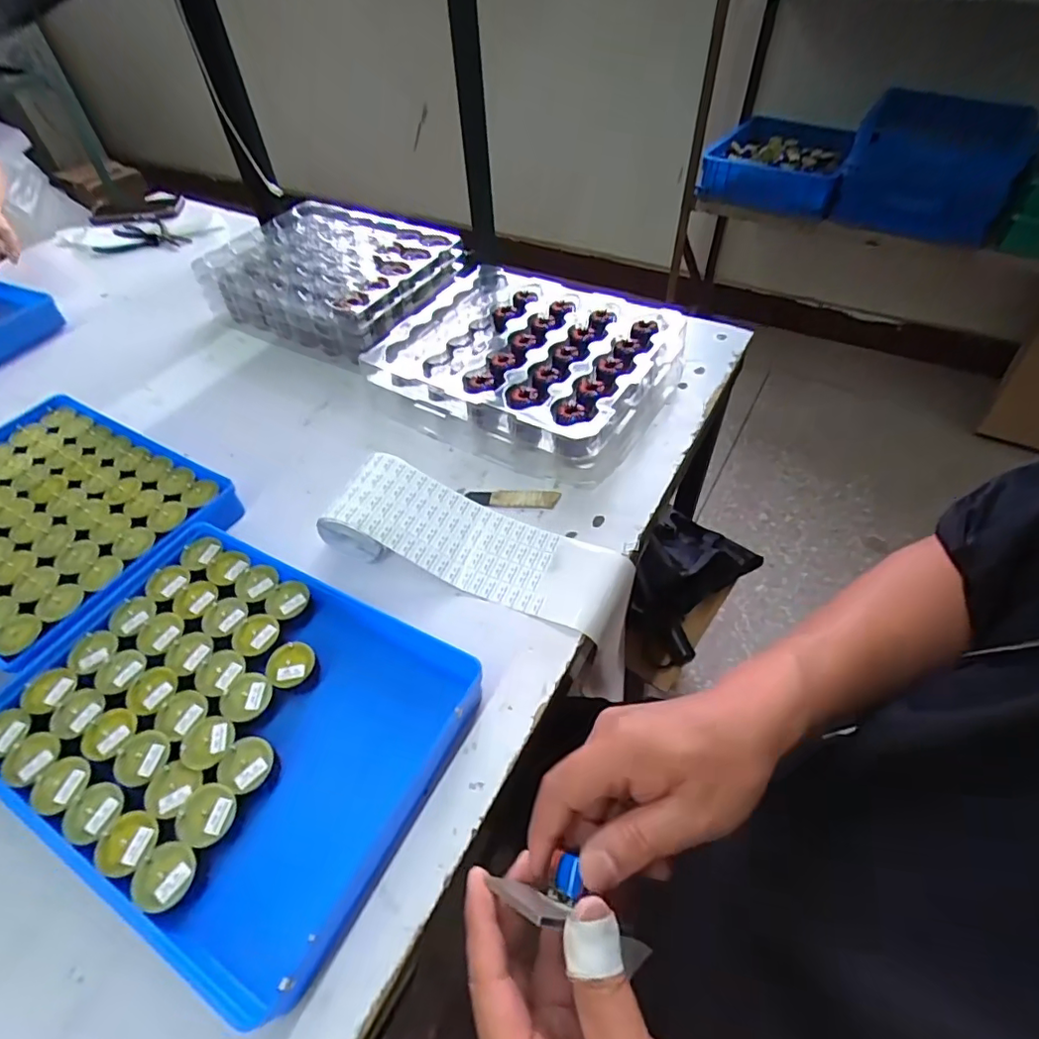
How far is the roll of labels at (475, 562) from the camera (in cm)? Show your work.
Opposite edges: (322, 514), (622, 693)
Actual size ≈ 32.0 cm
Apparent size = √((622 − 322)² + (693 − 514)²) = 349 px
Focal length ≈ 550 px
Distance from the camera = focal length × actual size / apparent size = 550 × 32.0 / 349 = 50.4 cm
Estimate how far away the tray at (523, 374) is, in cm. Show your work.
Opposite edges: (377, 343), (658, 411)
Actual size ≈ 34.2 cm
Apparent size = √((658 − 377)² + (411 − 343)²) = 289 px
Distance from the camera = focal length × actual size / apparent size = 550 × 34.2 / 289 = 65.1 cm
